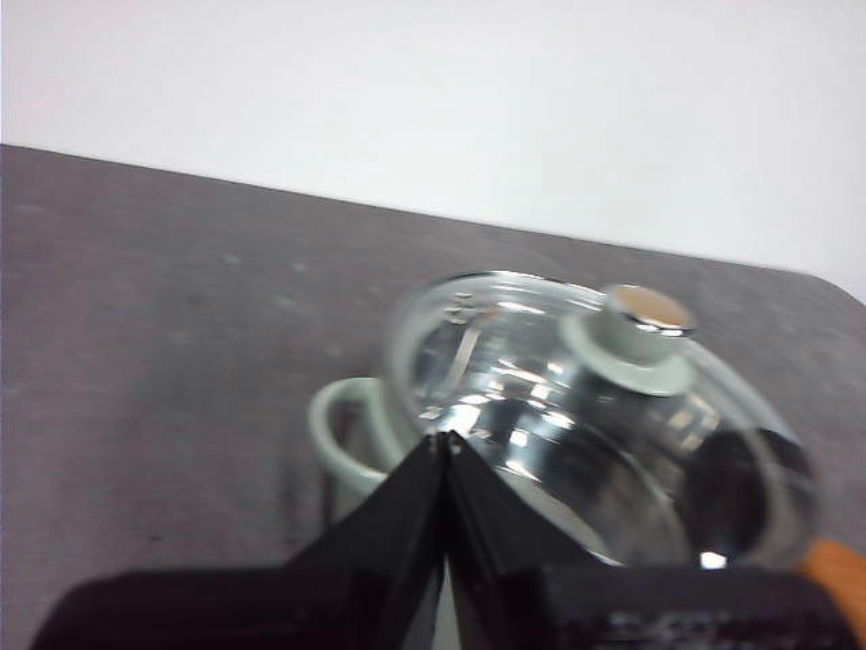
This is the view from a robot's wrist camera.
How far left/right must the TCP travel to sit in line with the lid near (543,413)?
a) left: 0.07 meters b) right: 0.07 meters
b) right: 0.07 meters
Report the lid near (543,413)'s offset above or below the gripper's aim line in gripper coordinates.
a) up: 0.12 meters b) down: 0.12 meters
b) down: 0.12 meters
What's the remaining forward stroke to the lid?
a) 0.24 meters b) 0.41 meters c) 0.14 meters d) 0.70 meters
a) 0.24 meters
